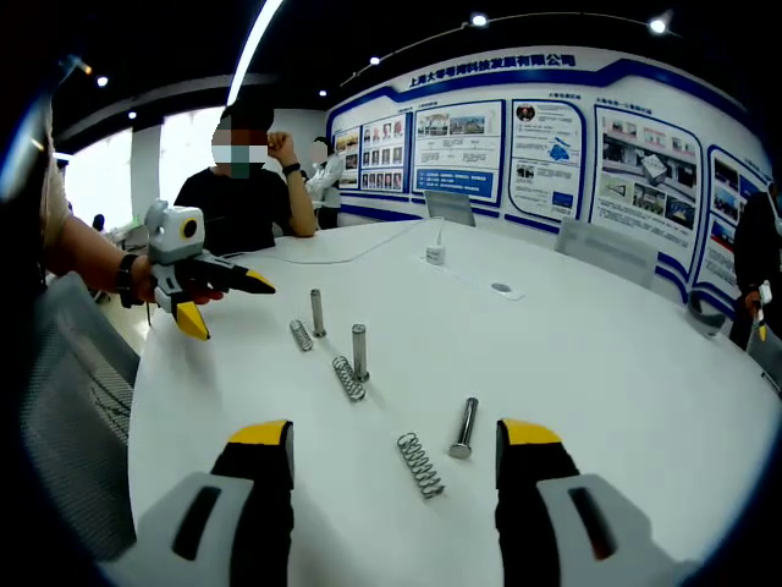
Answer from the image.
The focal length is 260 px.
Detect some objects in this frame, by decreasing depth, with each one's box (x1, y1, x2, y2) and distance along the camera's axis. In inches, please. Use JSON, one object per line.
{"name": "gray mesh chair", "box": [424, 191, 475, 226], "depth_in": 65.6}
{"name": "white plug adapter", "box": [426, 245, 445, 265], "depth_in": 21.4}
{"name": "metal pin", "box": [310, 289, 326, 338], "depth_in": 11.7}
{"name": "metal spring", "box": [290, 319, 313, 351], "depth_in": 11.2}
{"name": "metal spring", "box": [332, 356, 365, 401], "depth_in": 9.4}
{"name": "metal pin", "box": [352, 324, 369, 383], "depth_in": 8.7}
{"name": "metal pin", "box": [448, 397, 479, 459], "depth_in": 6.2}
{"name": "metal spring", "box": [397, 432, 445, 499], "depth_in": 5.7}

